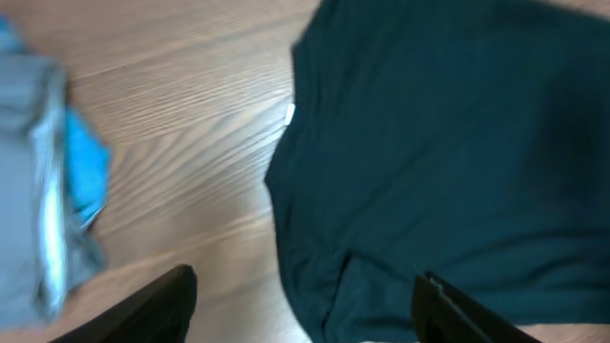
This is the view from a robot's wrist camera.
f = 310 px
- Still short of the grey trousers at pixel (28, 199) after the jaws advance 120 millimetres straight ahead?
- yes
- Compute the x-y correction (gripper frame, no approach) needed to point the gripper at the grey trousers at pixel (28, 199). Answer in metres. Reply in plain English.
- The alignment correction needed for the grey trousers at pixel (28, 199) in the end effector's frame is 0.240 metres to the left and 0.066 metres down.
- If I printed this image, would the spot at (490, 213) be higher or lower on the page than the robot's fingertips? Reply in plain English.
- In the image, the spot at (490, 213) appears higher than the robot's fingertips.
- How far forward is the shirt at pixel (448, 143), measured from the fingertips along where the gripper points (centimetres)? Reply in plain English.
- The gripper's remaining advance to be level with the shirt at pixel (448, 143) is 31.4 centimetres.
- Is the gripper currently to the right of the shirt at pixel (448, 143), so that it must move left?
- no
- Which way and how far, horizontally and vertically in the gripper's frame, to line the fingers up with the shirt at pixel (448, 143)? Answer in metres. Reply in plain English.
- The alignment correction needed for the shirt at pixel (448, 143) in the gripper's frame is 0.188 metres to the right and 0.073 metres down.
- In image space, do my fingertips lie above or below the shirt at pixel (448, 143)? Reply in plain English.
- In the photo, the fingertips are below the shirt at pixel (448, 143).
